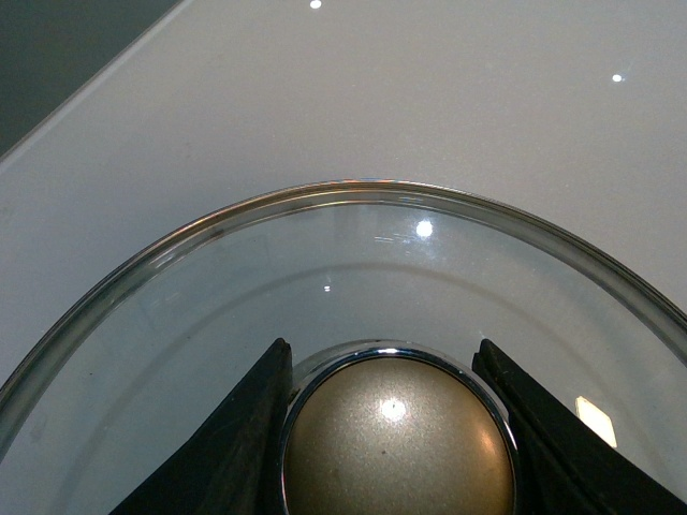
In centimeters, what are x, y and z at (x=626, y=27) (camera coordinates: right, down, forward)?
(18.4, -15.4, 27.6)

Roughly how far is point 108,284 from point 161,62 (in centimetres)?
20.4

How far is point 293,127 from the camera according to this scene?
0.817ft

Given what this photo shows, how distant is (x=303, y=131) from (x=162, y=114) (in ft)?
0.298

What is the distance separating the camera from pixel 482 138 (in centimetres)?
23.6

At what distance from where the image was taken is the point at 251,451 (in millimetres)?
65

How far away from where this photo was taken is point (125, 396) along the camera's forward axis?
16.6cm

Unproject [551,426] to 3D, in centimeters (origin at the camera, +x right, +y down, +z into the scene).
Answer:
(3.4, 2.7, 7.0)

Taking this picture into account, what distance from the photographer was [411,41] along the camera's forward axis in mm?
282

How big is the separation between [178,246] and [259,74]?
162 mm

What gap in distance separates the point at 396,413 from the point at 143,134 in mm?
243

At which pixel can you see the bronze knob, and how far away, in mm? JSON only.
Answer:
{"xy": [396, 440], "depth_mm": 74}

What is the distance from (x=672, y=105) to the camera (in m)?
0.241

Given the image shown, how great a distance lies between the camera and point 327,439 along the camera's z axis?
7.4 cm

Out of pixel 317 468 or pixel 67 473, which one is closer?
pixel 317 468

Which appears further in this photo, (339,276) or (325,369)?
(339,276)

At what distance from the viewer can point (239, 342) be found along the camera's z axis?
185 millimetres

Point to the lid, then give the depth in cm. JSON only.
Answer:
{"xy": [365, 259], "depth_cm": 19.5}
